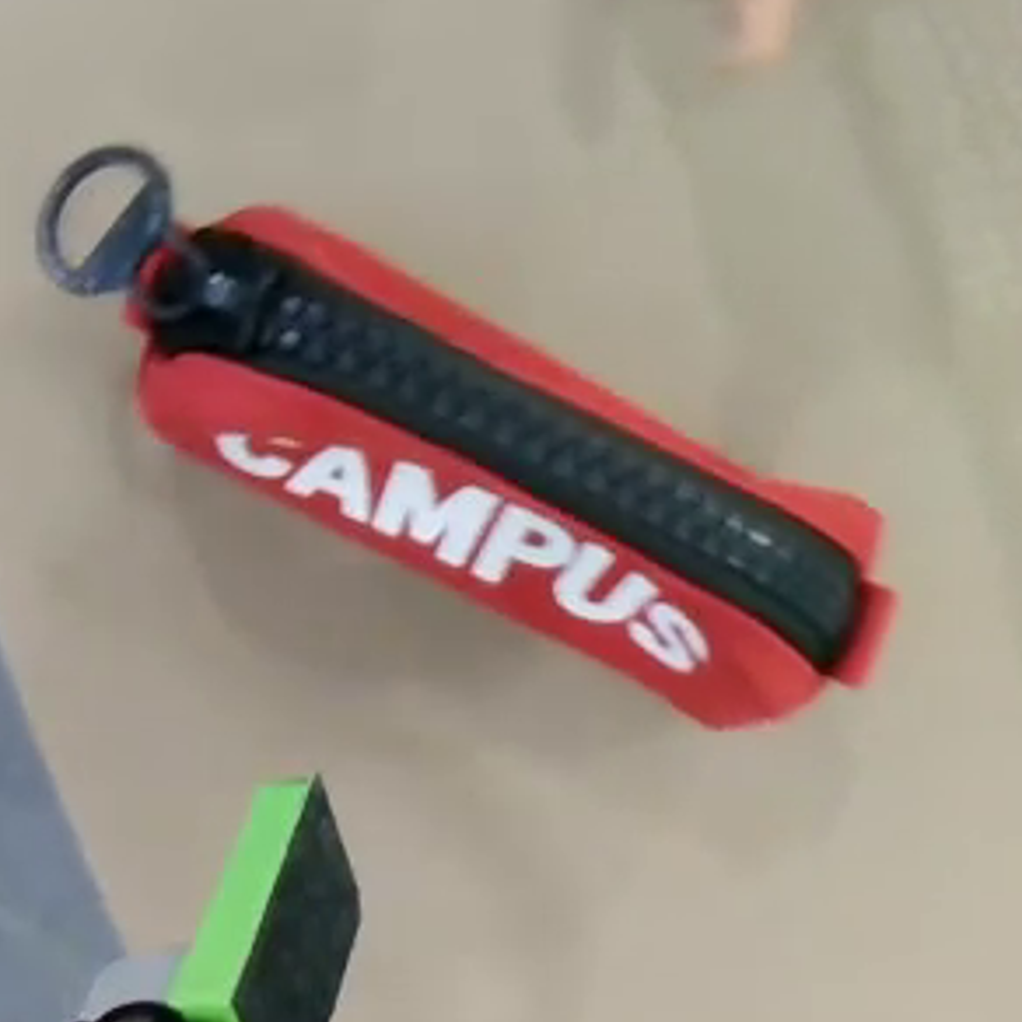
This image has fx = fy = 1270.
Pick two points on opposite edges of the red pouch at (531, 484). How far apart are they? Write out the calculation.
Actual size ≈ 22.0 cm
Edge pixels: (132, 280), (873, 660)
Size in pixels = sqrt((873 - 132)^2 + (660 - 280)^2) = 833 px
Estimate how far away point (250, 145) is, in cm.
38.5
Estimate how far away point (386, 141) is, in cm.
39.4
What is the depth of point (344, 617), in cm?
38.4
